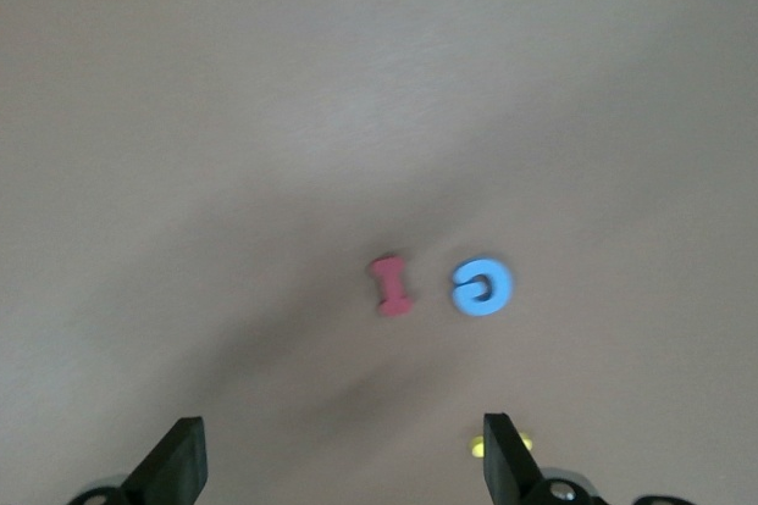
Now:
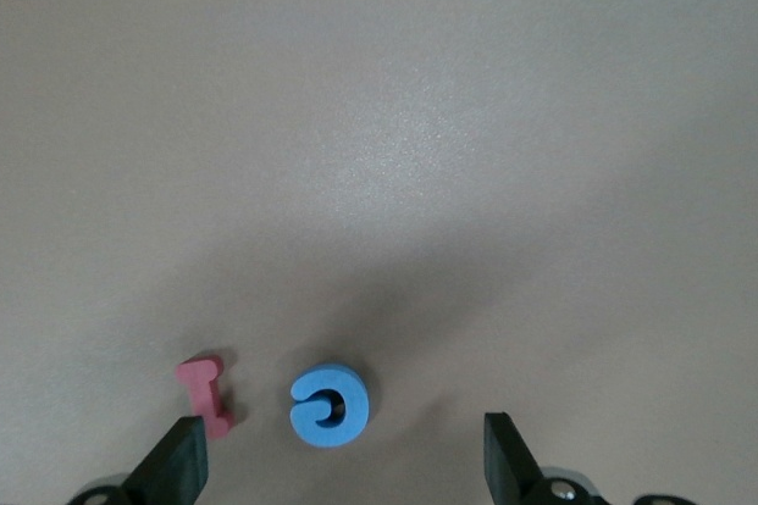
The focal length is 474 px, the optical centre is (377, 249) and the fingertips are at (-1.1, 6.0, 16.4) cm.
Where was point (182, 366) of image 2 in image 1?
[376, 263]
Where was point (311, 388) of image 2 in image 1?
[469, 274]
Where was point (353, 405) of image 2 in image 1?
[499, 284]
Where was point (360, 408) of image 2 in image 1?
[505, 285]
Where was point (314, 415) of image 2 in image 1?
[470, 293]
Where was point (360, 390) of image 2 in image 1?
[502, 272]
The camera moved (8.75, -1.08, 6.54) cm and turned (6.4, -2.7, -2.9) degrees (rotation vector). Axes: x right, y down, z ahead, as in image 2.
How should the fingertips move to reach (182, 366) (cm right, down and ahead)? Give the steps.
Match in image 1: (376, 263)
Lens distortion: small
Without the rotation = (376, 263) rotated by (-6.4, 2.7, 2.9) degrees = (396, 317)
Disparity in x = 396 - 182 = 214 px
Pixels from centre = 396 - 377 = 19 px
Depth = (focal length * move right - pixels from centre * move ahead) / disparity = (474 * 8.75 - 19 * 6.54) / 214 = (4147.5 - 124.26) / 214 = 4023.24 / 214 = 18.8 cm
Right of the camera = (x - centre x) * depth / focal length = (182 - 377) * 18.8 / 474 = -7.7 cm
Down from the camera = (y - centre y) * depth / focal length = (366 - 249) * 18.8 / 474 = 4.6 cm
From the fingertips = (right, down, depth) - fingertips = (-7.7, 4.6, 18.8) - (-1.1, 6.0, 16.4) = (-6.6, -1.4, 2.4) cm
Between the fingers? no
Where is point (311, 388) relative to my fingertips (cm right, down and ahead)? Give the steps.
Match in image 1: (469, 274)
Lens distortion: small
Without the rotation = (469, 274) rotated by (-6.4, 2.7, 2.9) degrees = (491, 334)
Disparity in x = 491 - 311 = 180 px
Pixels from centre = 491 - 377 = 114 px
Depth = (focal length * move right - pixels from centre * move ahead) / disparity = (474 * 8.75 - 114 * 6.54) / 180 = (4147.5 - 745.56) / 180 = 3401.94 / 180 = 18.9 cm
Right of the camera = (x - centre x) * depth / focal length = (311 - 377) * 18.9 / 474 = -2.6 cm
Down from the camera = (y - centre y) * depth / focal length = (388 - 249) * 18.9 / 474 = 5.5 cm
From the fingertips = (right, down, depth) - fingertips = (-2.6, 5.5, 18.9) - (-1.1, 6.0, 16.4) = (-1.5, -0.5, 2.5) cm
Between the fingers? no
